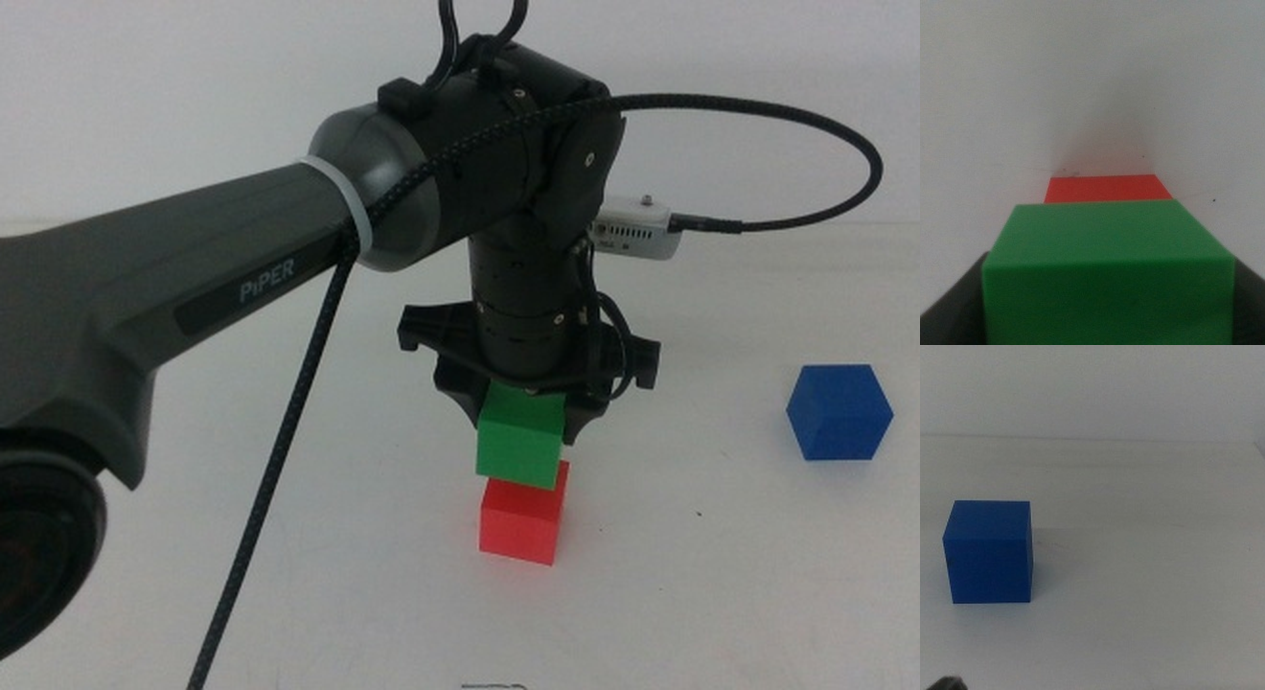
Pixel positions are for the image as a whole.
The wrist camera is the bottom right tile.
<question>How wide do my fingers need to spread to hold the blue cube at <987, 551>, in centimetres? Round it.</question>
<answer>5 cm.</answer>
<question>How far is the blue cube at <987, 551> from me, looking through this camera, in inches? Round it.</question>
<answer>14 in.</answer>
